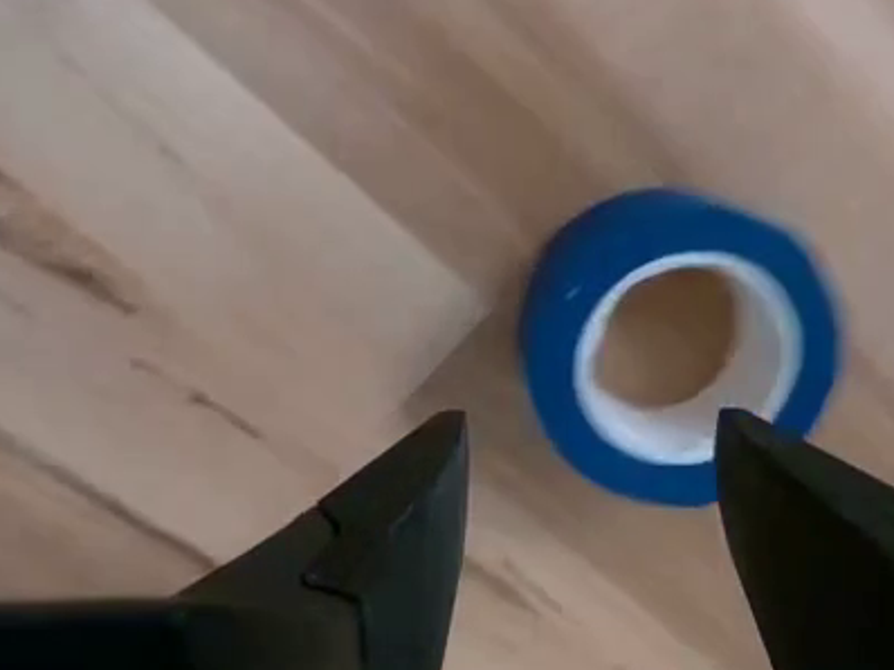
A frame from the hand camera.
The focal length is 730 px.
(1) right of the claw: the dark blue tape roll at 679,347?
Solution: yes
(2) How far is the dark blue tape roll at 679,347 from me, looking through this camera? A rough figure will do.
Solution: 0.17 m
